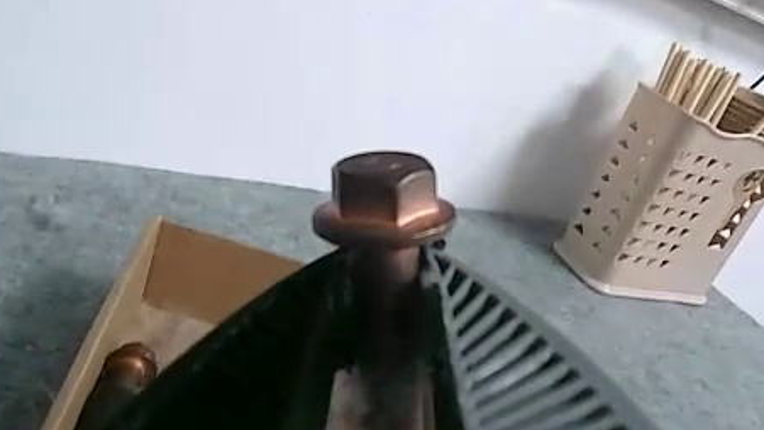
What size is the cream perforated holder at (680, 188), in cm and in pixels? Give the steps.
Real span ≈ 16.0 cm
Edges: (625, 295), (714, 126)
Span in pixels = √((714 − 625)² + (295 − 126)²) = 191 px
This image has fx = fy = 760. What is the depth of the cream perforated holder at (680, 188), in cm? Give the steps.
Distance from the camera = focal length × real span / span in pixels = 760 × 16.0 / 191 = 63.7 cm
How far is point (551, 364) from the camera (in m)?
0.097
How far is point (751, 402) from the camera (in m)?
0.554
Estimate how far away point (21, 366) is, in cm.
31.6
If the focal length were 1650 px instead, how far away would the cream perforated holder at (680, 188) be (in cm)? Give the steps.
Distance from the camera = focal length × real span / span in pixels = 1650 × 16.0 / 191 = 138.2 cm
